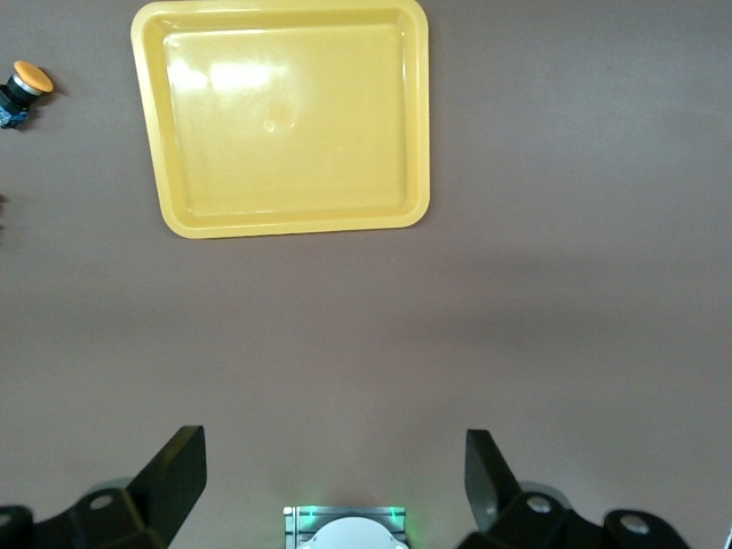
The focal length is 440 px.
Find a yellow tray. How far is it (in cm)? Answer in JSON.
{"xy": [286, 105], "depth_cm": 54.8}
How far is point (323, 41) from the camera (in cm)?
53.0
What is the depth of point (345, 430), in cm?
67.6
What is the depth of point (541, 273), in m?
0.62
